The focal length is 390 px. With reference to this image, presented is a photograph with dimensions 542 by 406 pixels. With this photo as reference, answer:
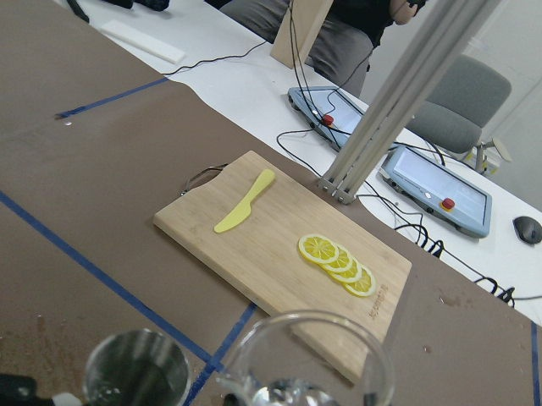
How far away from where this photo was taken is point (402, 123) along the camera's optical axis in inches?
22.62

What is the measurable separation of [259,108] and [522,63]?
178.5 centimetres

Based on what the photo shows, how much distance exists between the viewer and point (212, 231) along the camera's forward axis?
20.39 inches

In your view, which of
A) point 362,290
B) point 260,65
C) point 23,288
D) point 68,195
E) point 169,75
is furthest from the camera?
point 260,65

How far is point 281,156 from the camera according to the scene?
0.72 metres

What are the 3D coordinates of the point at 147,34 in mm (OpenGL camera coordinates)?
(-345, 466, -1087)

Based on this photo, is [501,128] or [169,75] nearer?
[169,75]

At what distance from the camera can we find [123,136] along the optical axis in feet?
2.00

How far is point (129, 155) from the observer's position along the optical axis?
1.919 feet

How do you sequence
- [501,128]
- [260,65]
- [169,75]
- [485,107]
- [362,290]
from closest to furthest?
[362,290] < [169,75] < [260,65] < [485,107] < [501,128]

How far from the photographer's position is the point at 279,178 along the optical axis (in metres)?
0.65

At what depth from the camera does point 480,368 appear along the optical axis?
1.798ft

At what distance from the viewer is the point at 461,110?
1.94 m

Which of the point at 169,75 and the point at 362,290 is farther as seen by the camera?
the point at 169,75

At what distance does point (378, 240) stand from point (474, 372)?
22.4 centimetres

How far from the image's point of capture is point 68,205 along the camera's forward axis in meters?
0.48

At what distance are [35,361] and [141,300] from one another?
11.2 cm

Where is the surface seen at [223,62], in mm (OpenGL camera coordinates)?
(-140, 407, -1140)

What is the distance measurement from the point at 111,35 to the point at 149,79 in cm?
38.0

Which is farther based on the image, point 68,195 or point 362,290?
point 362,290

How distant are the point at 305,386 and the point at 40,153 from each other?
526mm

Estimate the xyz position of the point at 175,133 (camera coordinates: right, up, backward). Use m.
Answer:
(-0.163, 0.116, -0.662)

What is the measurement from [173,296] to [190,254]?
6.6 centimetres
